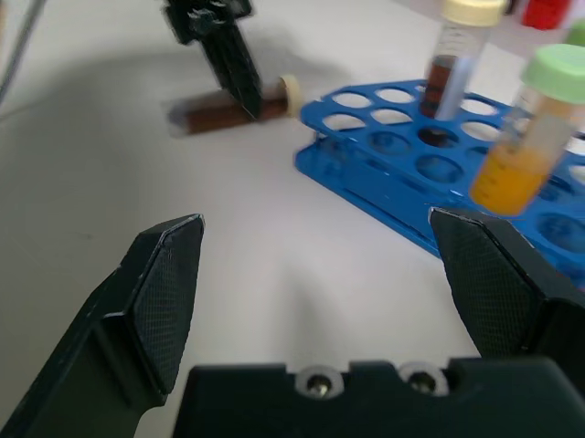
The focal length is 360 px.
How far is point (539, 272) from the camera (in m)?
0.07
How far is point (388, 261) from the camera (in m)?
0.21
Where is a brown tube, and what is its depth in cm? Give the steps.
Position in the image: (214, 111)
Opposite edges: (168, 118), (298, 94)
Size in the image = sqrt((298 - 168)^2 + (118 - 94)^2) = 132 px
True size ≈ 10.9 cm
Depth = focal length * true size / size in the image = 360 * 10.9 / 132 = 29.7 cm
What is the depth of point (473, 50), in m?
0.21
